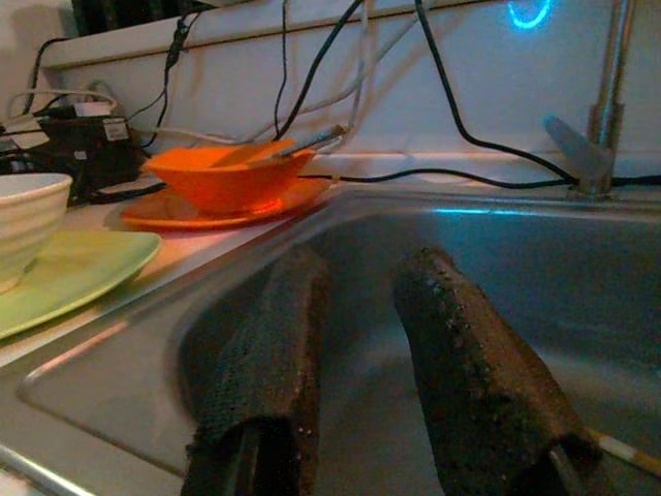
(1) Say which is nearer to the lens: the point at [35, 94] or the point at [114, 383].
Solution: point at [114, 383]
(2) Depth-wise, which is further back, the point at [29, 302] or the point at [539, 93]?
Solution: point at [539, 93]
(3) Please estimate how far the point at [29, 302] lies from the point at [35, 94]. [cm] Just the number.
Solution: 69.2
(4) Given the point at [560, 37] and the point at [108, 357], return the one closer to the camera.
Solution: point at [108, 357]
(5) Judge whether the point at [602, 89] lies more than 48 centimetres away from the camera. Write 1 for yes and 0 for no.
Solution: 0
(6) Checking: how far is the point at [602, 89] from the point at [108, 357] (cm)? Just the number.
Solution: 44.5
